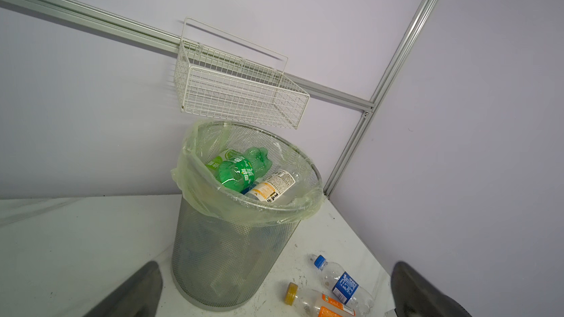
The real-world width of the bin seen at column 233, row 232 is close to 0.23 meters.
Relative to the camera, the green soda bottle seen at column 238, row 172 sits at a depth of 0.41 meters.
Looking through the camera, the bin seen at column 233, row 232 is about 0.35 meters away.
